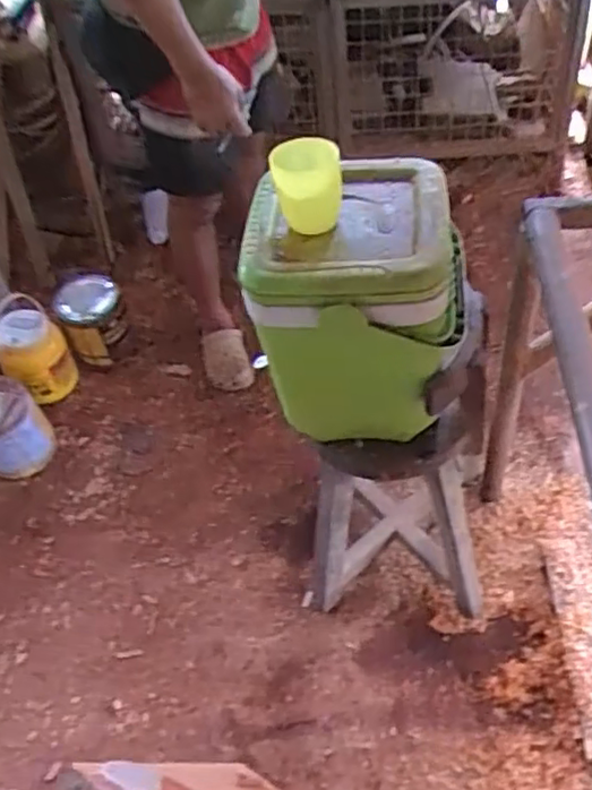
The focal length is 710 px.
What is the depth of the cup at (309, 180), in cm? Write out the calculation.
Endpoints: (305, 136), (305, 236)
True span ≈ 12.3 cm
Span in pixels = 236 - 136 = 100 px
Depth = focal length · true span / span in pixels = 710 · 12.3 / 100 = 87.3 cm
